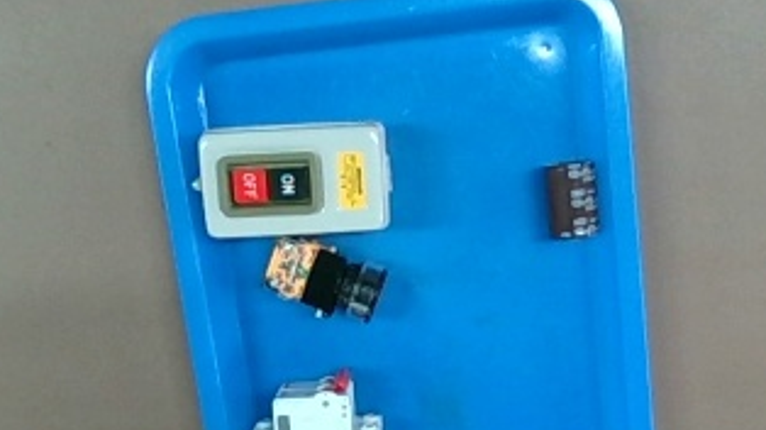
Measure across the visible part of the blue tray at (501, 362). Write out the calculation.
True size: about 26.1 cm
Edges: (184, 302), (637, 250)
Size in pixels = sqrt((637 - 184)^2 + (302 - 250)^2) = 456 px
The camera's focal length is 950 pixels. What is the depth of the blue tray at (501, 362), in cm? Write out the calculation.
Distance from the camera = focal length * true size / size in pixels = 950 * 26.1 / 456 = 54.4 cm
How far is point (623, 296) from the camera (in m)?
0.546
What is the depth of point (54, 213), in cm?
56.1
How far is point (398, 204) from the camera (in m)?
0.560
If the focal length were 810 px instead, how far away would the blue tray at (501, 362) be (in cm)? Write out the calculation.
Distance from the camera = focal length * true size / size in pixels = 810 * 26.1 / 456 = 46.4 cm
